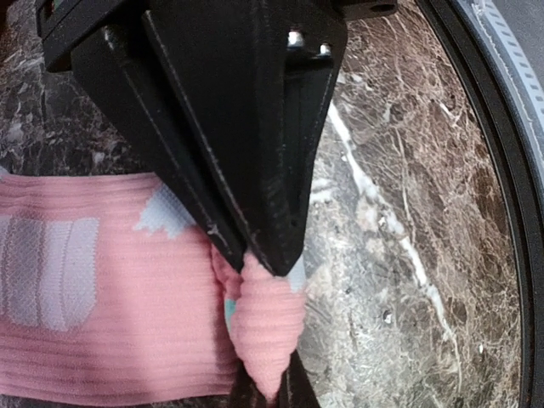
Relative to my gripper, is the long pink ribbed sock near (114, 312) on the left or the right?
Left
